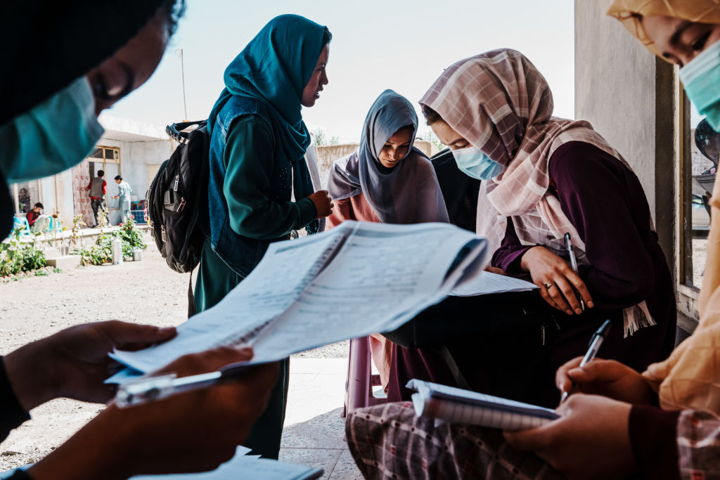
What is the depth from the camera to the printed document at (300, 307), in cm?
78.0
